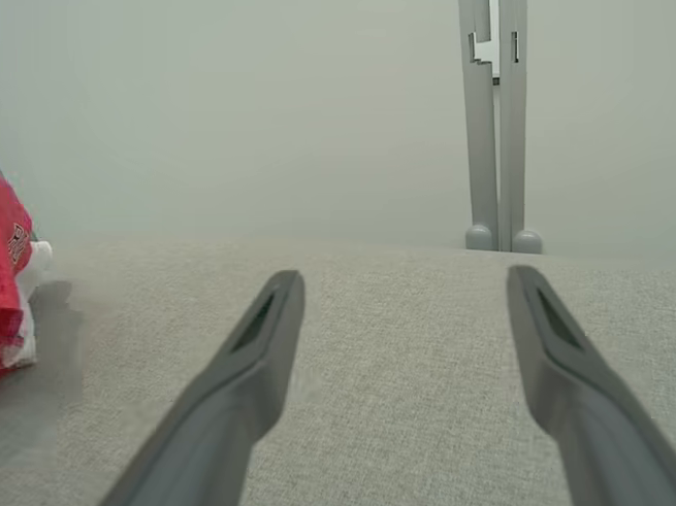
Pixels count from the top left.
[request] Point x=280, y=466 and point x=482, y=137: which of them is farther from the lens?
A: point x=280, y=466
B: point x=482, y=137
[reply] B
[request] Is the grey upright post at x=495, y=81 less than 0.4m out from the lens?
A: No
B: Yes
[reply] A
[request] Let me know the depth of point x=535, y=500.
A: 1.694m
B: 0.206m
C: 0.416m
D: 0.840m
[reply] B
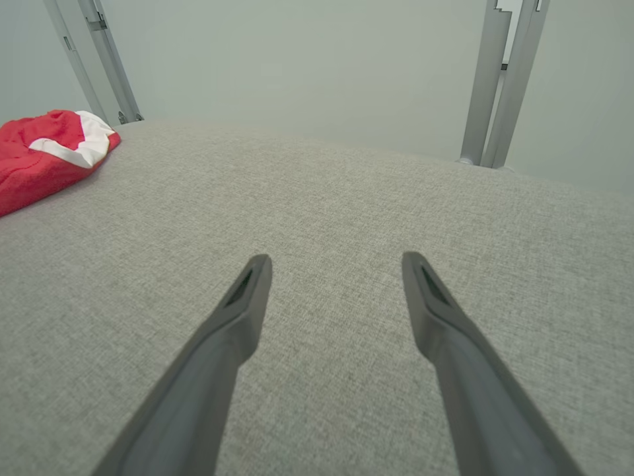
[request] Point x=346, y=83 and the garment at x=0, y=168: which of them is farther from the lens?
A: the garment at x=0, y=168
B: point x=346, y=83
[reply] B
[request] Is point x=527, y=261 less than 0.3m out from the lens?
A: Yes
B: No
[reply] A
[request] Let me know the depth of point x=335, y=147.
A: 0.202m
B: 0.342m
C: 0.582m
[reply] B
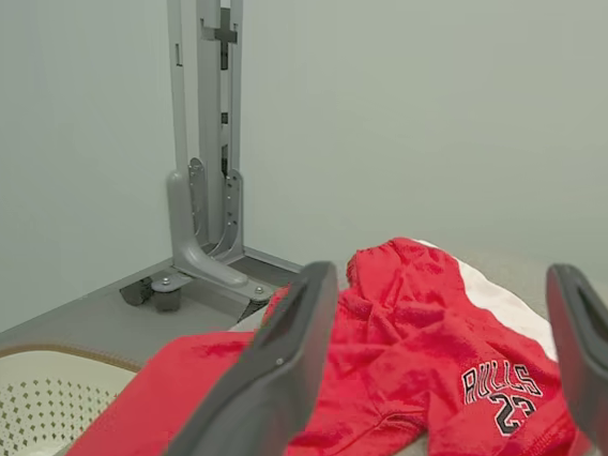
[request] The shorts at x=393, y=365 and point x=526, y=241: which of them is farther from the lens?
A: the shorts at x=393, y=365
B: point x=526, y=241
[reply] B
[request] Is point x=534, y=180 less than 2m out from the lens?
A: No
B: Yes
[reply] B
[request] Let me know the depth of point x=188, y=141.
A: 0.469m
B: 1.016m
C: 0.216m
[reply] B
